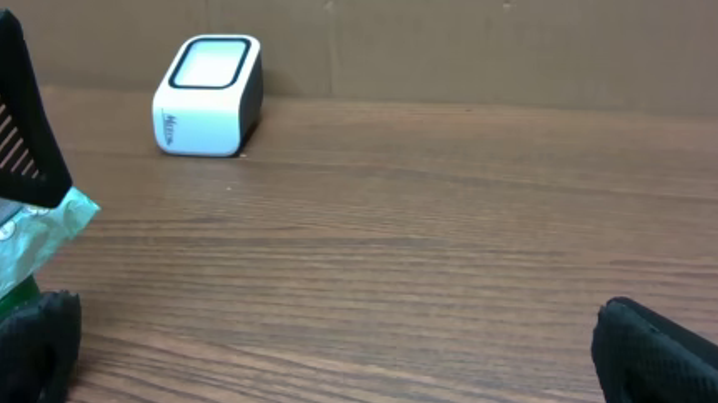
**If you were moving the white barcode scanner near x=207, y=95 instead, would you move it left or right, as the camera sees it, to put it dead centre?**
Right

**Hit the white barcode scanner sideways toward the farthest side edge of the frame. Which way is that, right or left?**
Right

